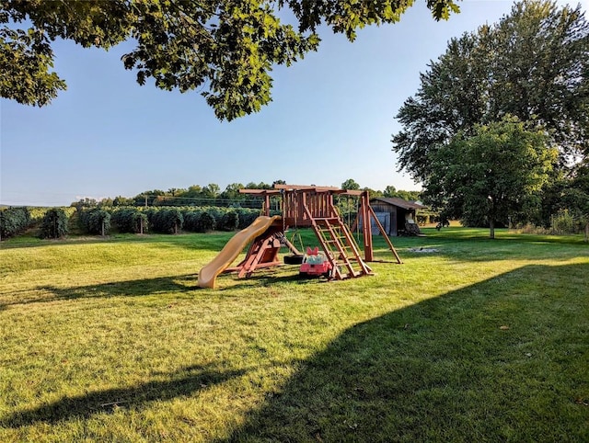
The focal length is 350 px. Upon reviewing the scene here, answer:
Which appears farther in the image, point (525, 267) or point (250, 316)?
point (525, 267)

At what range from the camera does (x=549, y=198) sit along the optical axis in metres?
19.8

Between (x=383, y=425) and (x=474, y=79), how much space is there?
27865 mm

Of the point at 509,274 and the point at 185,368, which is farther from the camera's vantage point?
the point at 509,274

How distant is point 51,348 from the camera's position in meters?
3.91

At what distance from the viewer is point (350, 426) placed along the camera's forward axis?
2312 mm

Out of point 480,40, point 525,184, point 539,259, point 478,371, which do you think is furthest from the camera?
point 480,40

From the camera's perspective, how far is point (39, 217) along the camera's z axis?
70.2 ft

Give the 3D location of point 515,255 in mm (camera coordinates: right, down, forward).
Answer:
(7891, 1198, 12305)

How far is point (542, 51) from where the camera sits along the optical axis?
22.3 meters

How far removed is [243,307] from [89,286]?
4253mm

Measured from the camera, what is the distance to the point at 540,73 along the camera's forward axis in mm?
22609

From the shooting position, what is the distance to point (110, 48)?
6148mm

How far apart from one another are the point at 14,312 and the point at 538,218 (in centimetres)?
2315

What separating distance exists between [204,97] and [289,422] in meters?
5.04

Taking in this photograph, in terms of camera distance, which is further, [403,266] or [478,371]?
[403,266]

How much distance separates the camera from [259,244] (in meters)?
9.46

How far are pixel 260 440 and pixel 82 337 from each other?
3.21 metres

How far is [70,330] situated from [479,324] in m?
5.36

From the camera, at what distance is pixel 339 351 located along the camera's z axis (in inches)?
143

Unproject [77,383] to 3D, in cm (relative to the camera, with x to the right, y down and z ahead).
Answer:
(-189, 142, 301)

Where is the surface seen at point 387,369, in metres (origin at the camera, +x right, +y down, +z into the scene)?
(0.86, 1.36, 3.17)

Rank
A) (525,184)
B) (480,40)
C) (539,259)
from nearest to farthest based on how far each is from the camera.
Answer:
1. (539,259)
2. (525,184)
3. (480,40)
